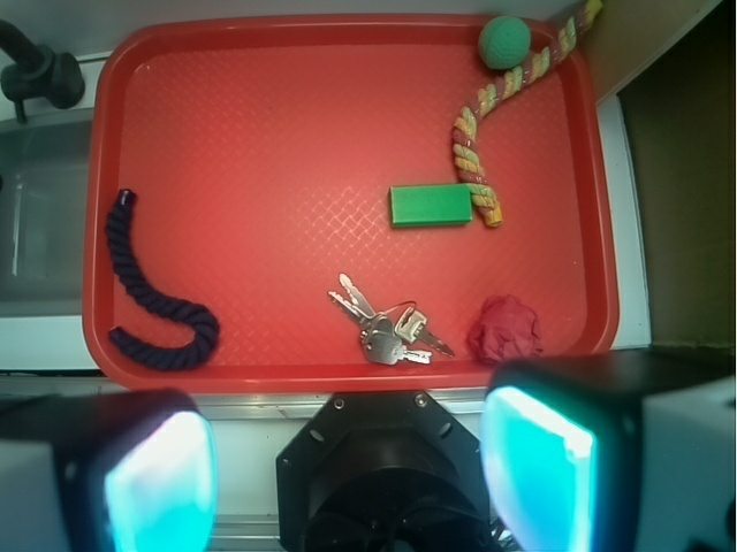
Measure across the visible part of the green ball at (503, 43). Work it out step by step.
Real size ≈ 4.1 cm
Opposite edges: (478, 43), (530, 43)
Apparent size = 530 - 478 = 52 px
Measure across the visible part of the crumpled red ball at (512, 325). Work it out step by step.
Real size ≈ 4.9 cm
Opposite edges: (468, 336), (537, 320)
Apparent size = √((537 - 468)² + (336 - 320)²) = 71 px
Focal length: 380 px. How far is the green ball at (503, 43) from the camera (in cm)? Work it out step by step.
Depth = focal length · real size / apparent size = 380 · 4.1 / 52 = 30.0 cm
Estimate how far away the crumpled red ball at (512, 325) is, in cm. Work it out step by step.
Depth = focal length · real size / apparent size = 380 · 4.9 / 71 = 26.2 cm
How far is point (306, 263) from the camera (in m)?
0.297
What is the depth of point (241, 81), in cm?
31.1
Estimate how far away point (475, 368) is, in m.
0.276
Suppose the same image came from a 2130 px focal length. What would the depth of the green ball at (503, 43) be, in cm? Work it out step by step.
Depth = focal length · real size / apparent size = 2130 · 4.1 / 52 = 167.9 cm
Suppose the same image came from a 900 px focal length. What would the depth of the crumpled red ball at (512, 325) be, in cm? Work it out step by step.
Depth = focal length · real size / apparent size = 900 · 4.9 / 71 = 62.1 cm
